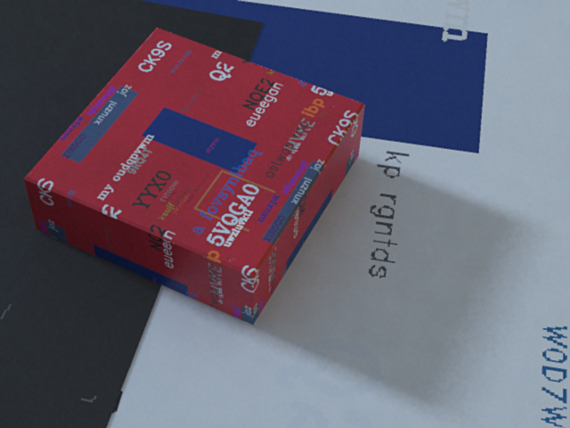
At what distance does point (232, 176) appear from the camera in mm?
337

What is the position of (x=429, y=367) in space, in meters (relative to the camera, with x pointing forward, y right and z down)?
(0.327, 0.045, 0.047)

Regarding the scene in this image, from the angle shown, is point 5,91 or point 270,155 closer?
point 270,155

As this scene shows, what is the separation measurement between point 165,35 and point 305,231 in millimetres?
90

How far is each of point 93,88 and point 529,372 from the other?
19.0 centimetres

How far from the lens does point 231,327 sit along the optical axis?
335 millimetres

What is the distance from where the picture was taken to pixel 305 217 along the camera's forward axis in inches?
13.55

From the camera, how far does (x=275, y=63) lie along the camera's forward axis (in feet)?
1.349

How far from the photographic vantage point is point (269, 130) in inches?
13.79

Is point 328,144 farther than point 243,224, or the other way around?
point 328,144

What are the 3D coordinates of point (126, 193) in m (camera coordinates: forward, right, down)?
(0.332, -0.049, -0.006)

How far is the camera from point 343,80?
406mm

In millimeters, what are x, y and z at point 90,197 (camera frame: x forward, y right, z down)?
(330, -61, -5)

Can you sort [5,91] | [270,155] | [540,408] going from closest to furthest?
1. [540,408]
2. [270,155]
3. [5,91]

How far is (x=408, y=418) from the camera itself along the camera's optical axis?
0.316 m

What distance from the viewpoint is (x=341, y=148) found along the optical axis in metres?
0.354

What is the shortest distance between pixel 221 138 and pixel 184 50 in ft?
0.146

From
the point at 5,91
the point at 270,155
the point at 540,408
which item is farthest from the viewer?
the point at 5,91

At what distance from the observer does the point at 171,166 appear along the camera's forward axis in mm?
339

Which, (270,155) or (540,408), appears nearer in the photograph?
(540,408)

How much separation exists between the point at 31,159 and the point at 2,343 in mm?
77

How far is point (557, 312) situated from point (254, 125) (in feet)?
0.380

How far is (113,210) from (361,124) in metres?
0.093
